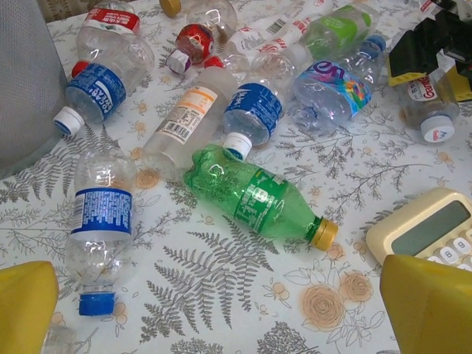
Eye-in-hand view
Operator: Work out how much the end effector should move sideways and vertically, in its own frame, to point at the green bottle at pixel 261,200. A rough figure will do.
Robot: 2 inches right, 4 inches down
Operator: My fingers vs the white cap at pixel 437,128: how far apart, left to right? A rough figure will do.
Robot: 11 inches right
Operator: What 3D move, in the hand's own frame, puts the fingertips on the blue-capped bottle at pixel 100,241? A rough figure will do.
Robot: 4 inches left, 5 inches down, 6 inches forward
